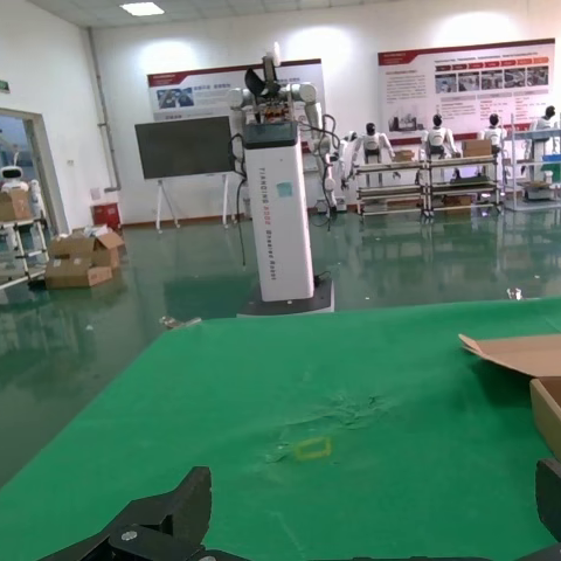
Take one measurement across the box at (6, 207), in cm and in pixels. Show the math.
Real size ≈ 30.1 cm
Edges: (4, 191), (8, 222)
Size in pixels = √((8 − 4)² + (222 − 191)²) = 31 px
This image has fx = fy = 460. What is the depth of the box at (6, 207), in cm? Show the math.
Depth = focal length × real size ÷ size in pixels = 460 × 30.1 ÷ 31 = 446.6 cm
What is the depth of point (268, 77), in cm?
256.8
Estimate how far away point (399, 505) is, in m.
0.416
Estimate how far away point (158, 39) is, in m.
6.535
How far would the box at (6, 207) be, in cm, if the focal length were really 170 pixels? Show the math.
Depth = focal length × real size ÷ size in pixels = 170 × 30.1 ÷ 31 = 165.1 cm
